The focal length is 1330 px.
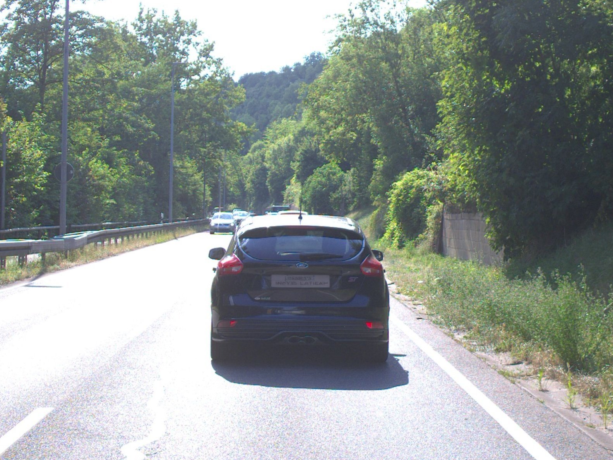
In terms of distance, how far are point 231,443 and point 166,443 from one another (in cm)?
42

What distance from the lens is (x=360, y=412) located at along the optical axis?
10.1 meters

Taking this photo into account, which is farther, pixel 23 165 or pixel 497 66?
pixel 23 165

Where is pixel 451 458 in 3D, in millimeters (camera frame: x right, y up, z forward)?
(913, -1423, 8337)

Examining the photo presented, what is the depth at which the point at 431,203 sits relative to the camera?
43.9 m

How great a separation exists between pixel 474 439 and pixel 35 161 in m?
37.5

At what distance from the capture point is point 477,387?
11.6 meters

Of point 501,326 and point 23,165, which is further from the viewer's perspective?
point 23,165

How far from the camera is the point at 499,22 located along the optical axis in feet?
78.8

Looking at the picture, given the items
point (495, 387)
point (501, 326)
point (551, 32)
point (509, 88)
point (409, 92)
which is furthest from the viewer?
point (409, 92)

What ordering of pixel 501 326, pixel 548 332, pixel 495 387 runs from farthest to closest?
1. pixel 501 326
2. pixel 548 332
3. pixel 495 387

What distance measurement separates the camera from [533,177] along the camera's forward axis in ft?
79.1

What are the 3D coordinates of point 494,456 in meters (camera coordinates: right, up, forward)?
(1.18, -1.41, 8.31)

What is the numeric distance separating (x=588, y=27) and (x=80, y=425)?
15.0m

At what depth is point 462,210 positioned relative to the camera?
123ft

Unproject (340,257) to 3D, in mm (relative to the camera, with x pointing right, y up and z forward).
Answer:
(321, -262, 12589)

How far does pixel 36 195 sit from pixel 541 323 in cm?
3363

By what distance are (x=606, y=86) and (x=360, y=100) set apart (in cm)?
3714

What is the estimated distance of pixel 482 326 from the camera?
1721 cm

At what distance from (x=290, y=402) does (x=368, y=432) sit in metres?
1.50

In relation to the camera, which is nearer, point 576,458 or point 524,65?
point 576,458

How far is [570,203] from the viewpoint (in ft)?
77.1

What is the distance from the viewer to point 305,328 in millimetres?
12293
